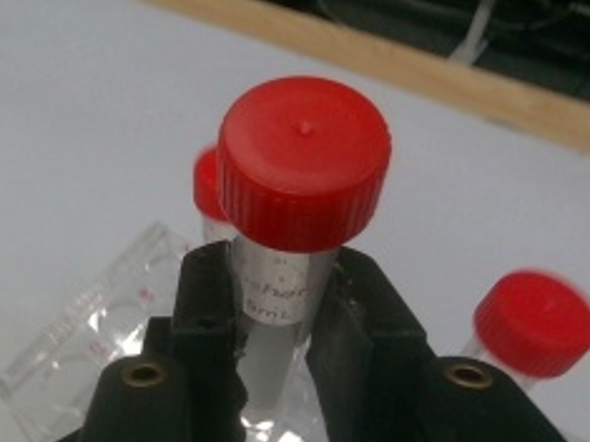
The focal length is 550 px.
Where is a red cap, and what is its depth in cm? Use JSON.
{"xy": [305, 141], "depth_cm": 5.4}
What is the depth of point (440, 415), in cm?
6.4
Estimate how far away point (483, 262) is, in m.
0.281
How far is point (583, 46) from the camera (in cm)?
164.3
